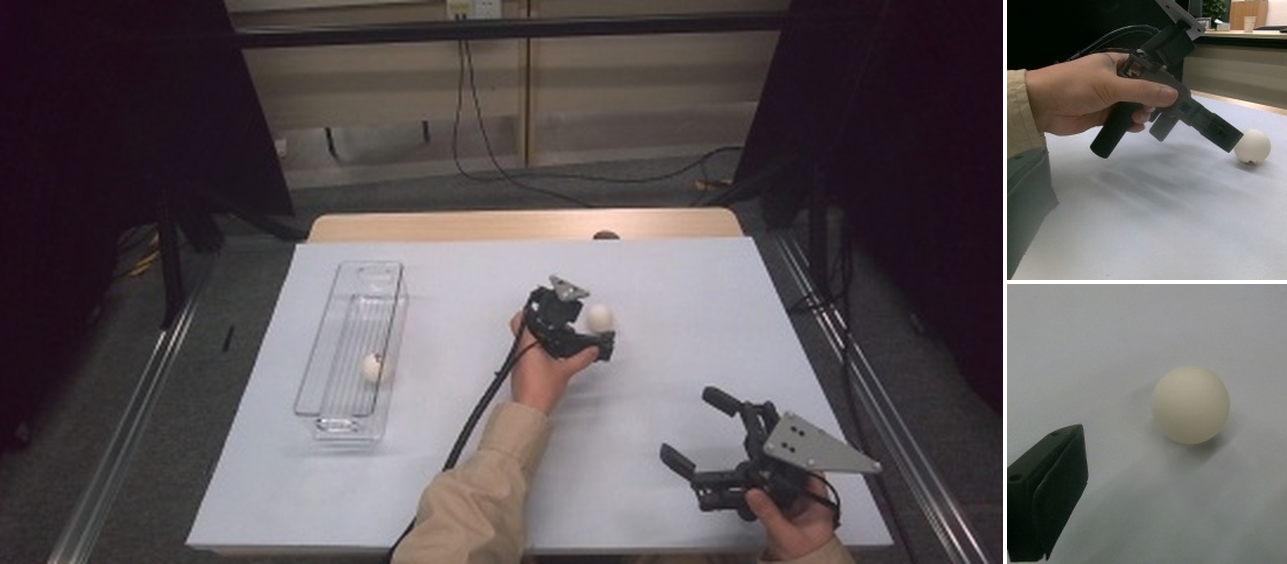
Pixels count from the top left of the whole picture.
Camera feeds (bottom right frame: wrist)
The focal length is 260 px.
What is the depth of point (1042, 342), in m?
0.17
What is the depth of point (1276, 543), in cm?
11.9
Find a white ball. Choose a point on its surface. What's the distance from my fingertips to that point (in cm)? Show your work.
Where the fingertips would meet: at (1189, 438), depth ≈ 11.4 cm
White ball: at (1189, 405), depth ≈ 11.7 cm
Forward = object depth − fingertip depth = 11.7 − 11.4 = 0.3 cm
Right of the fingertips ≈ 0.1 cm
Down from the fingertips ≈ -1.5 cm
Straight-line distance = √(forward² + right² + down²) = √(0.3² + 0.1² + (-1.5)²) = 1.5 cm
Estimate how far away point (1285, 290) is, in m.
0.26
